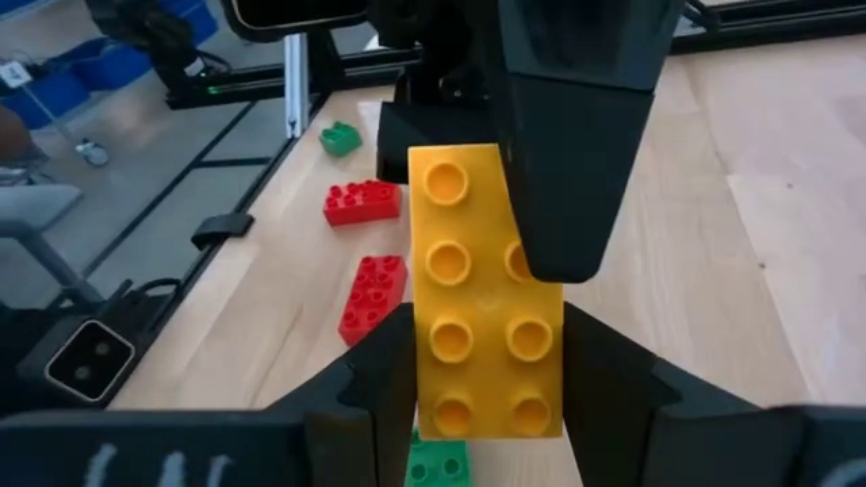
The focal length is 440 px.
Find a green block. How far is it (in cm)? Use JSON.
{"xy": [341, 141], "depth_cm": 45.5}
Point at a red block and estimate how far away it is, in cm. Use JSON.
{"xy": [380, 277], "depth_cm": 30.0}
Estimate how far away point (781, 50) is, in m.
0.43
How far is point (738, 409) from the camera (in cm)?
5.7
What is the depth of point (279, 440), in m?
0.04
